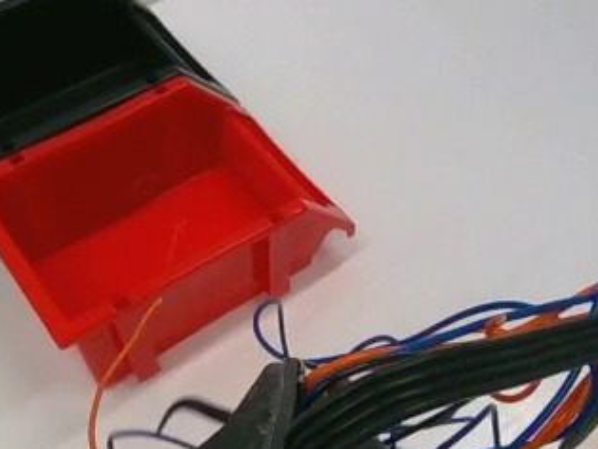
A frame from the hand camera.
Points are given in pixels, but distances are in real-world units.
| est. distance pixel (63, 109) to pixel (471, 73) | 29.5 cm |
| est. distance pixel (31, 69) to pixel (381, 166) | 24.3 cm |
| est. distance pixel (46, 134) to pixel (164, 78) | 7.4 cm |
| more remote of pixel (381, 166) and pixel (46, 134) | pixel (381, 166) |
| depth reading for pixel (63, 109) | 53.3 cm |
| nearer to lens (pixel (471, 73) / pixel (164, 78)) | pixel (164, 78) |
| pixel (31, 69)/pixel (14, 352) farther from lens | pixel (31, 69) |
